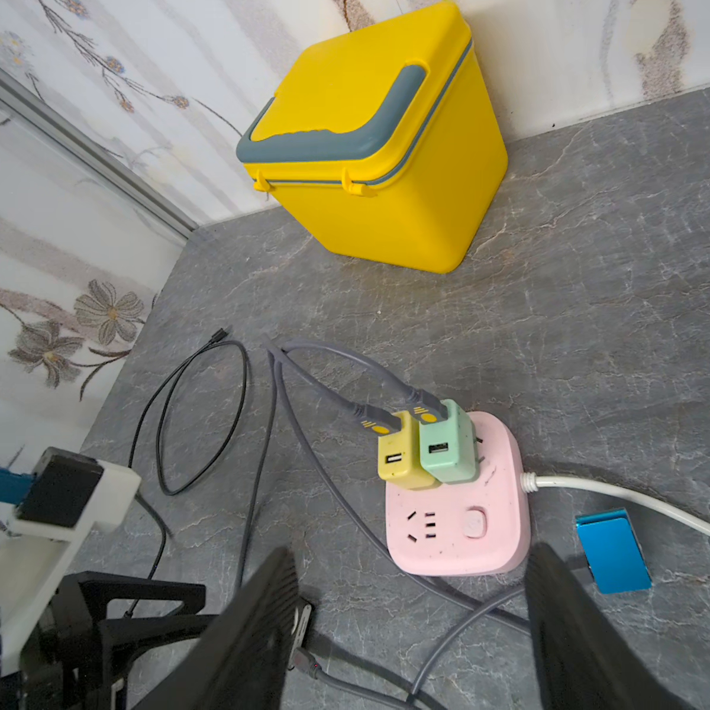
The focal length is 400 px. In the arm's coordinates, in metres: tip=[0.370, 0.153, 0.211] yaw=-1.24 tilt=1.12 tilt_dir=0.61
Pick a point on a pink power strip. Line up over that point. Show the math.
Pink power strip: pixel (458, 541)
Where the gripper would land: (568, 607)
Gap right in the image ≈ -0.054 m
Gap up in the image ≈ 0.032 m
Image right, in the arm's axes = (cos(yaw), sin(yaw)) = (cos(-1.24), sin(-1.24)) = (0.325, -0.946)
Image up, in the arm's axes = (-sin(yaw), cos(yaw)) = (0.946, 0.325)
Move = gap right × image right + gap up × image up = -0.054 × (0.325, -0.946) + 0.032 × (0.946, 0.325) = (0.013, 0.061) m
Target = tip + move = (0.370, 0.153) + (0.013, 0.061) = (0.383, 0.214) m
Length of the move = √(0.013² + 0.061²) = 0.062 m
Lined up before the move (within 0.02 m)? 0.062 ≥ 0.02, so no
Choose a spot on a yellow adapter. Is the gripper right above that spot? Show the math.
Yellow adapter: pixel (401, 458)
Where the gripper would land: (568, 607)
Gap right in the image ≈ -0.070 m
Gap up in the image ≈ 0.073 m
Image right, in the arm's axes = (cos(yaw), sin(yaw)) = (cos(-1.24), sin(-1.24)) = (0.325, -0.946)
Image up, in the arm's axes = (-sin(yaw), cos(yaw)) = (0.946, 0.325)
Move = gap right × image right + gap up × image up = -0.070 × (0.325, -0.946) + 0.073 × (0.946, 0.325) = (0.046, 0.090) m
Target = tip + move = (0.370, 0.153) + (0.046, 0.090) = (0.416, 0.243) m
Length of the move = √(0.046² + 0.090²) = 0.101 m
Lined up (within 0.02 m)? 0.101 ≥ 0.02, so no
